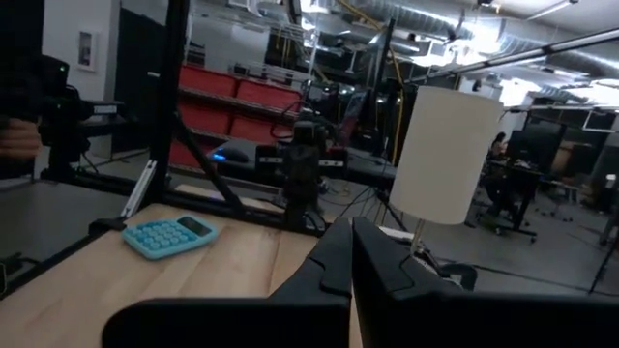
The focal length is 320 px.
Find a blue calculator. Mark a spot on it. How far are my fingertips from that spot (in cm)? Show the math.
Where the fingertips would meet: at (343, 229), depth ≈ 10.9 cm
Blue calculator: at (162, 238), depth ≈ 58.1 cm
Forward = object depth − fingertip depth = 58.1 − 10.9 = 47.2 cm
Right of the fingertips ≈ -29.1 cm
Down from the fingertips ≈ 9.7 cm
Total distance = √(forward² + right² + down²) = √(47.2² + (-29.1)² + 9.7²) = 56.3 cm
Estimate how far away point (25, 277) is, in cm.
44.2
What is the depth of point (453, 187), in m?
0.585
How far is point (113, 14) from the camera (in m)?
3.421
